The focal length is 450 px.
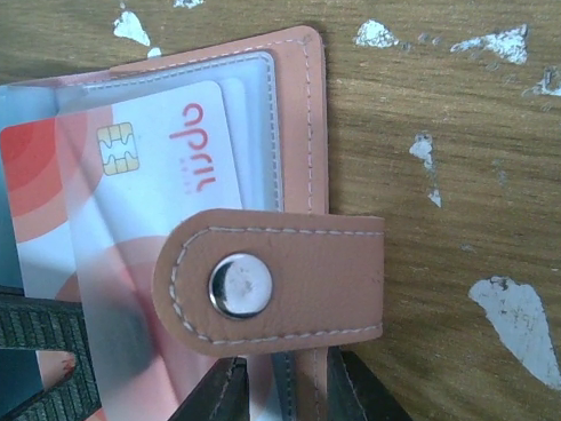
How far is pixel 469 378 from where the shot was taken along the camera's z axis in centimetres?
8.5

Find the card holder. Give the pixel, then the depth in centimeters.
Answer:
(304, 109), 9.7 centimeters

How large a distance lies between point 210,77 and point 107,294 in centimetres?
5.6

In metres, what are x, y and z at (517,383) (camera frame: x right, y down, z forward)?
(0.044, 0.032, 0.081)

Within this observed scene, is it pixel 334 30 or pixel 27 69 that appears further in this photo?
pixel 27 69

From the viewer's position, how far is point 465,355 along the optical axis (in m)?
0.085

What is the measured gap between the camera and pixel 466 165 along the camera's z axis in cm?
8.5

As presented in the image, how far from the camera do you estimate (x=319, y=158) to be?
0.096 m

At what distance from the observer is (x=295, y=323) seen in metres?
0.068

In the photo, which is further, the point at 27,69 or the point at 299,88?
the point at 27,69

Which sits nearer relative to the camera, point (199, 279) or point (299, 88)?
point (199, 279)

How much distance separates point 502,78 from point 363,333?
0.053 metres

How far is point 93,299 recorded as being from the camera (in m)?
0.102

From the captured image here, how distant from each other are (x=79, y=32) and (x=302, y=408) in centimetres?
11.7

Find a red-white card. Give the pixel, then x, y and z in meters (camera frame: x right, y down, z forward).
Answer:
(149,172), at (-0.030, -0.009, 0.105)

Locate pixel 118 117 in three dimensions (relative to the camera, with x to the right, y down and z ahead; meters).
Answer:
(-0.039, -0.022, 0.107)

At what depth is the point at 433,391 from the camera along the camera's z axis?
0.088 metres

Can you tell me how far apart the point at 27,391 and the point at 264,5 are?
0.364 ft

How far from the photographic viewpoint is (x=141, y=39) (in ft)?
0.390
